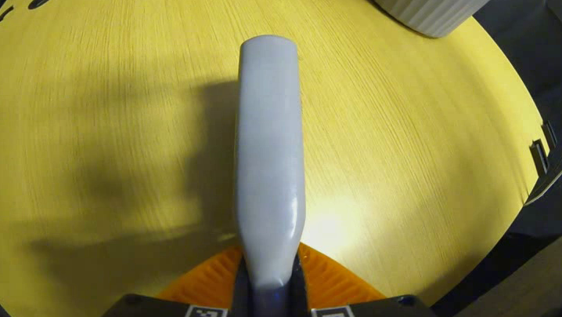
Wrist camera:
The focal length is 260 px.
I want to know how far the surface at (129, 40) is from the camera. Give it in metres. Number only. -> 0.212
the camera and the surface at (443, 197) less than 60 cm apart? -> Yes
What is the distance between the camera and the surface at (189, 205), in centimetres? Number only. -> 19.7
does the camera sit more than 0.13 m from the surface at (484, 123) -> Yes
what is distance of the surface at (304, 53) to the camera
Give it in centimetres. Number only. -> 25.9
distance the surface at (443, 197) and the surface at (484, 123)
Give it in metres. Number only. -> 0.193
